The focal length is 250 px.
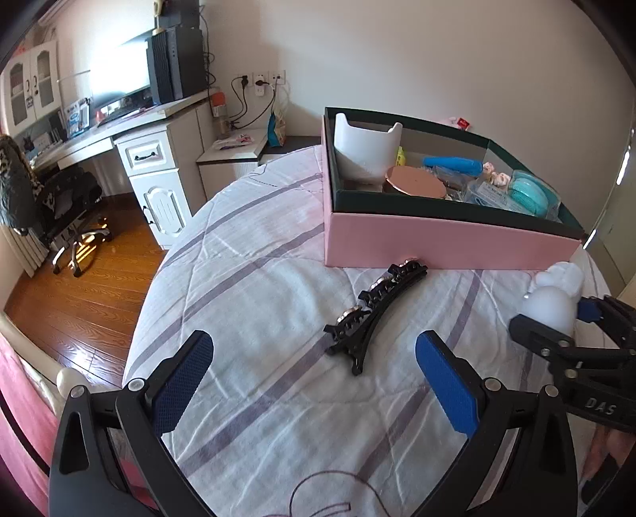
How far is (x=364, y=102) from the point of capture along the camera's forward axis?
1.078 meters

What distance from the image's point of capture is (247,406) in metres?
0.101

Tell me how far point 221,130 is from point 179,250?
119.4 centimetres

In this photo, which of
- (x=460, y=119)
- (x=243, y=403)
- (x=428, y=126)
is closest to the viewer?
(x=243, y=403)

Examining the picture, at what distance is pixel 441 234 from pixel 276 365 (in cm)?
12.9

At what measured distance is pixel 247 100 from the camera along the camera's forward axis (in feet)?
3.492

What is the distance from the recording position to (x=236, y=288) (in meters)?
0.148

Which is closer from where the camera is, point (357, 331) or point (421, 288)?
point (357, 331)

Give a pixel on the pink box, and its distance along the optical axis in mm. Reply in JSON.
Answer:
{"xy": [437, 238], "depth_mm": 147}

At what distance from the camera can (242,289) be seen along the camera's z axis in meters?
0.148

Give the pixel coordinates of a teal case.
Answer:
[533,194]

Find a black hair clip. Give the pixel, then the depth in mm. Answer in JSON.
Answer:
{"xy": [373, 310], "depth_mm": 133}

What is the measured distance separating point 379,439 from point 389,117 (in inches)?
14.10

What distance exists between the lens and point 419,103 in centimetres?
104.1

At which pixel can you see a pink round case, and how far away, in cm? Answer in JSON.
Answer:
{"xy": [416, 183], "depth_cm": 14.6}

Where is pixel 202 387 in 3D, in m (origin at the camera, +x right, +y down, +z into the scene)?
(-0.057, 0.065, 0.104)

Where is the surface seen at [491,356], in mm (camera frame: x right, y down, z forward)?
(113, 61, 116)

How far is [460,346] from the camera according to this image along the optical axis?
124mm

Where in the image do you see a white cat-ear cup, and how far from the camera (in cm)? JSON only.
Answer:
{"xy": [366, 150], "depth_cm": 16.7}

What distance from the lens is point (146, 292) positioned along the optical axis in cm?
98.2

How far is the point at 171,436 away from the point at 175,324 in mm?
68

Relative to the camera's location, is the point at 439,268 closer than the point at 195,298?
No

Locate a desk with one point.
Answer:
(117, 130)
